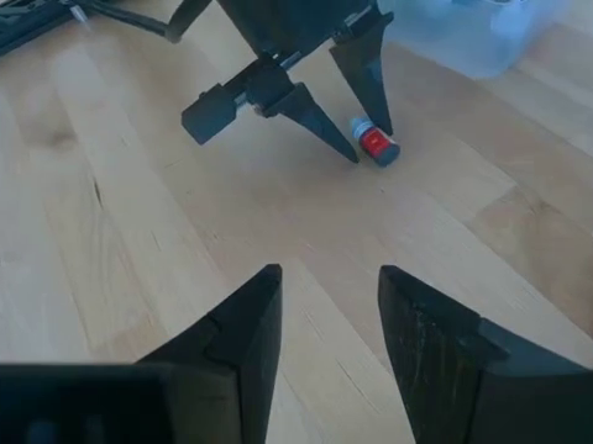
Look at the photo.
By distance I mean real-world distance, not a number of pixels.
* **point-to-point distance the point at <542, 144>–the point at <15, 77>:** 514 mm.
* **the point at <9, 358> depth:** 258 mm.
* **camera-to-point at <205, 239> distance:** 276 mm.
